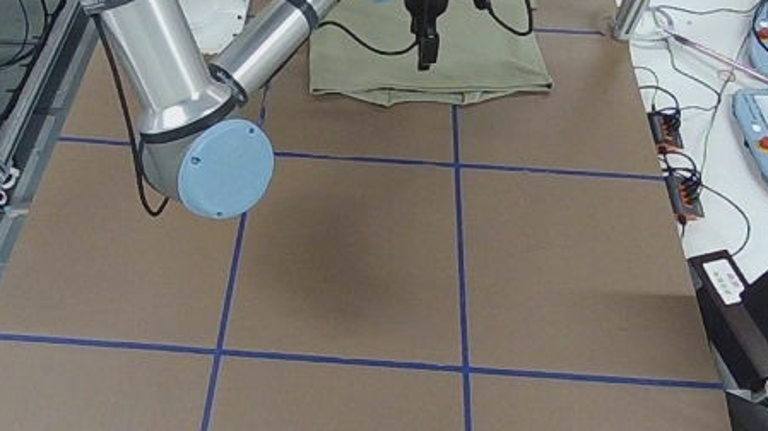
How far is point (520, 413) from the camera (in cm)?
97.0
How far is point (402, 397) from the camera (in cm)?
98.2
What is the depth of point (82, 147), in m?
1.26
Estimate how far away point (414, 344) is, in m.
1.03
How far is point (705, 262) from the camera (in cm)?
115.7
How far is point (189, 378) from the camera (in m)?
1.00
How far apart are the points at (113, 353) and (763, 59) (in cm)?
156.3
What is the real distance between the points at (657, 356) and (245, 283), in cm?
68.9
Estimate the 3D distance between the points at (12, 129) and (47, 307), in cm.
139.2
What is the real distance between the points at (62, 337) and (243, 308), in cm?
29.7
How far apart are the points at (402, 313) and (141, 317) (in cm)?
43.8
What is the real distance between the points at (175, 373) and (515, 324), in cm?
56.1
